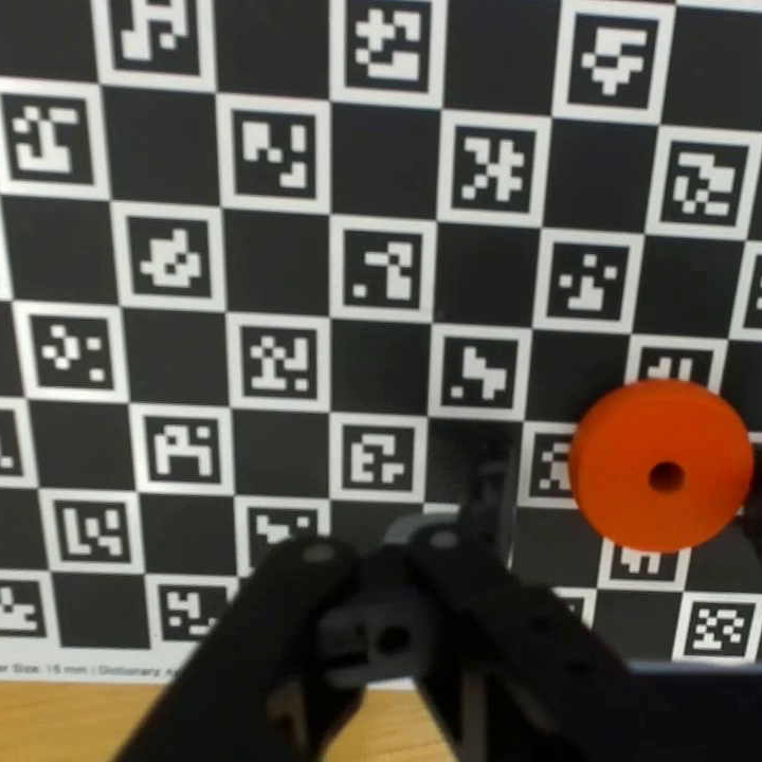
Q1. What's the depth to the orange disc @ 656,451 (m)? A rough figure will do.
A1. 0.15 m or so.

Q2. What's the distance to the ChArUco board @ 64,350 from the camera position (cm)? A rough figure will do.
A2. 15 cm, roughly.

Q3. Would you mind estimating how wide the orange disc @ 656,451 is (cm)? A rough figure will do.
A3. Best guess: 4 cm.

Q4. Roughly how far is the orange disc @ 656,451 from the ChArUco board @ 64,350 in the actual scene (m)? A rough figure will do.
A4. Around 0.12 m, point to point.

